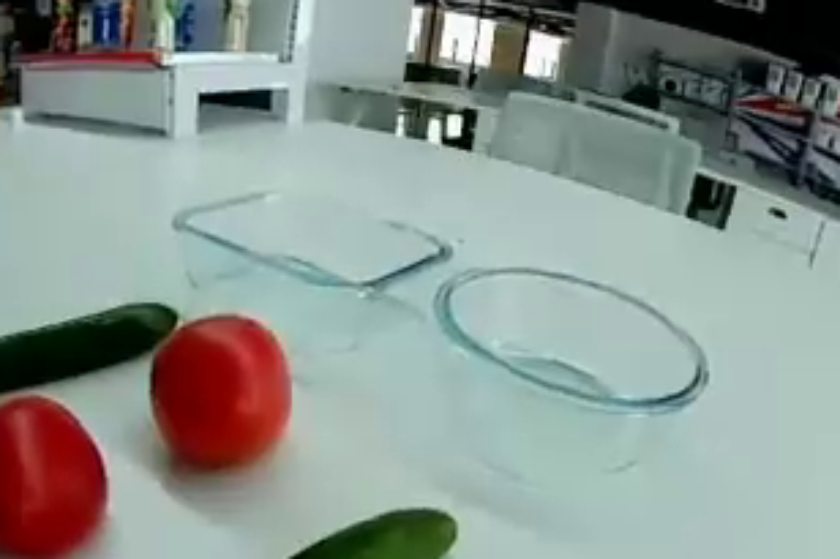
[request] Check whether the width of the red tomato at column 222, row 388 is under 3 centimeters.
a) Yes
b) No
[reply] b) No
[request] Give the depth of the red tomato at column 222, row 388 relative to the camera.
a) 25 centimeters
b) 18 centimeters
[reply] a) 25 centimeters
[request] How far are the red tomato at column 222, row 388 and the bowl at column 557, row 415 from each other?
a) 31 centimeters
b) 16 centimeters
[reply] b) 16 centimeters
